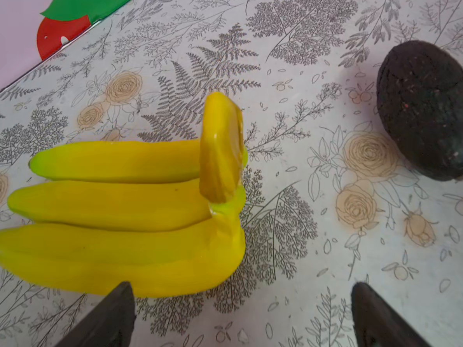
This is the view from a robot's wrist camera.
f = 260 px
In the wrist camera view, aligning the jaws with the avocado at (427, 108) takes a move of 4.2 inches right and 1.3 inches up.
The avocado at (427, 108) lies at roughly 6.1 inches from the camera.
